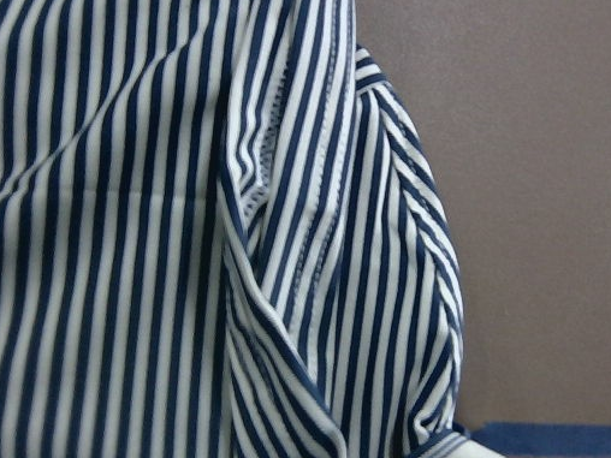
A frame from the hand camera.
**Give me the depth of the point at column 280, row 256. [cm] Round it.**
approximately 16 centimetres

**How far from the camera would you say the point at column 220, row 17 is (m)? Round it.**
approximately 0.17 metres

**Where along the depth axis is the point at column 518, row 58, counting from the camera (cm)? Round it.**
approximately 19 centimetres

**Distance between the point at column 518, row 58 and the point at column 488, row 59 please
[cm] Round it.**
approximately 1 centimetre

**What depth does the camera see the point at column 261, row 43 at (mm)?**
approximately 164 millimetres

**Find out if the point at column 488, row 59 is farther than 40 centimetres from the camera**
no

